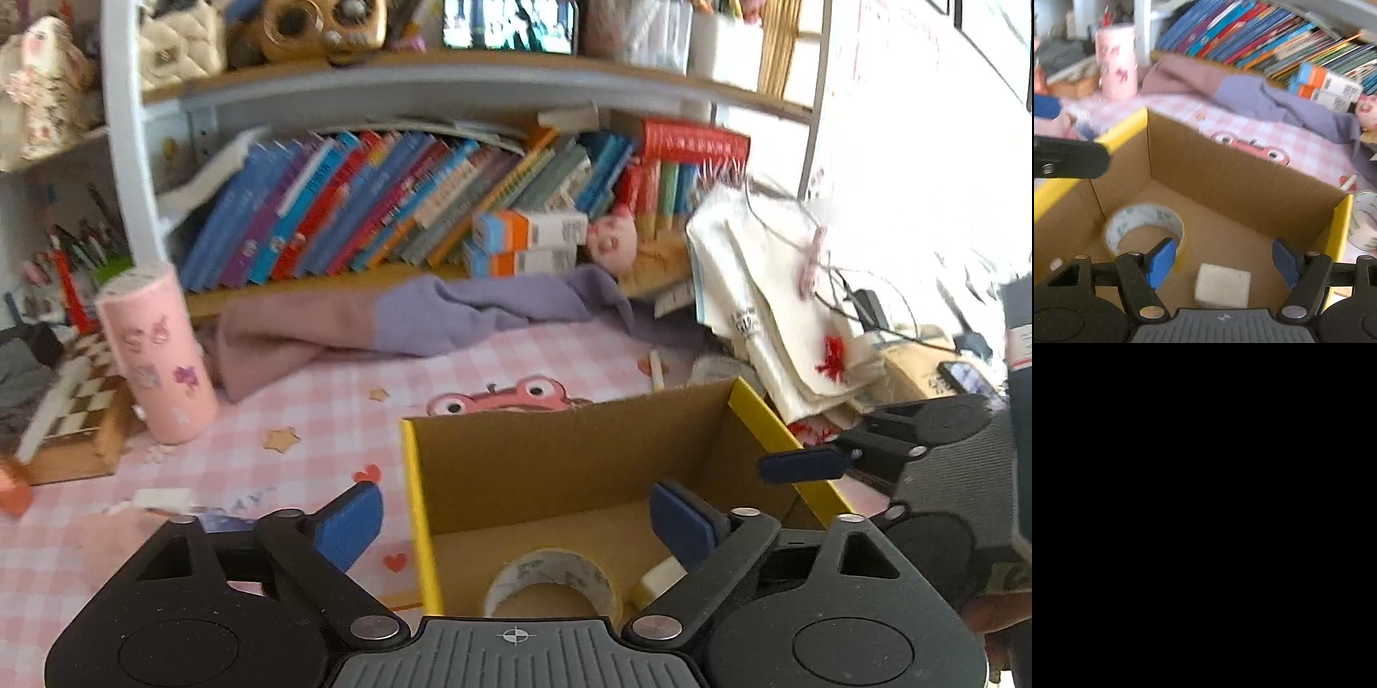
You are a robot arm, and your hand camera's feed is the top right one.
Find the depth of the marker pen near (1349, 181). Measure in millimeters. Leave out the unit.
357
depth of the cardboard box near (1218, 167)
Measure in millimeters. Leave out the unit.
252
Which of the point at (1356, 23) or the white block near (1222, 285) is the shorter distance from the camera?
white block near (1222, 285)
The point at (1064, 192) vs the point at (1335, 313): how much deeper into the scene is the first (millimeters)? Leave out the unit.
147
